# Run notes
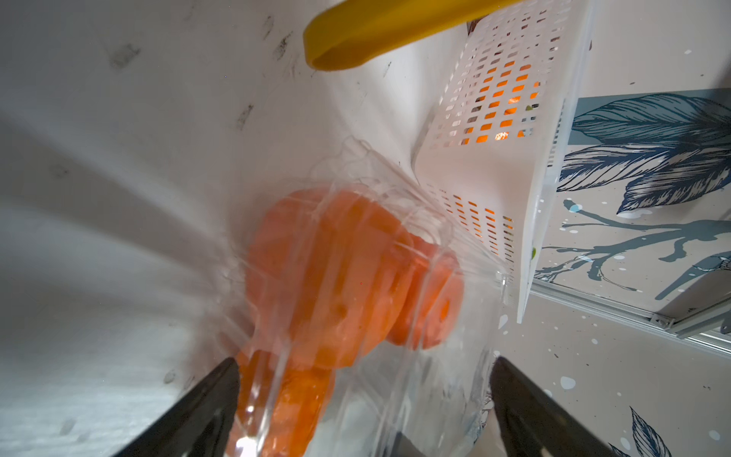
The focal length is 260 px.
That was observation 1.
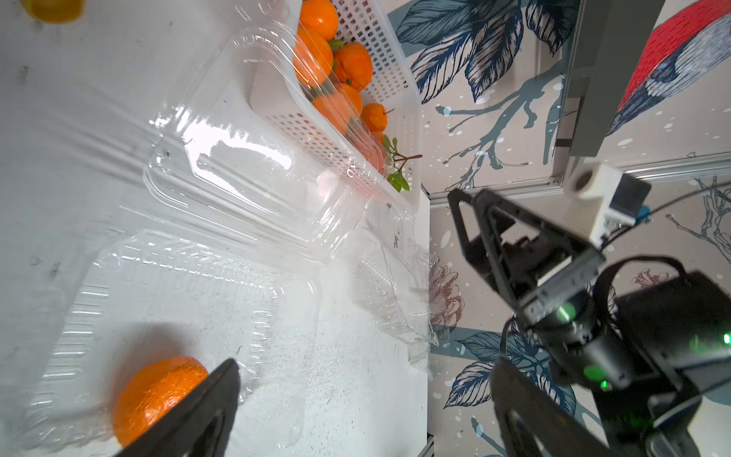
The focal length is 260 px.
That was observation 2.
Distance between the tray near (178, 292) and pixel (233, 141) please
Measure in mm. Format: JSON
{"value_mm": 152}
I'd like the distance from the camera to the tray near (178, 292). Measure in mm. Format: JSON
{"value_mm": 226}
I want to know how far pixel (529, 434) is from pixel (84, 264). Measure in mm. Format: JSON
{"value_mm": 267}
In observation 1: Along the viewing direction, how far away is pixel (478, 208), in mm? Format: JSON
{"value_mm": 202}
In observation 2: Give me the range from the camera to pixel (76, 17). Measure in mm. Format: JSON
{"value_mm": 157}
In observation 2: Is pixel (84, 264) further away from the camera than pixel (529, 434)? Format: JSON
{"value": true}
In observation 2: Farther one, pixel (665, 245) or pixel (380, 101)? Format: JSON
{"value": "pixel (665, 245)"}
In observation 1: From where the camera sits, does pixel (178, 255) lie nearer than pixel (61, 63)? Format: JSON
{"value": false}
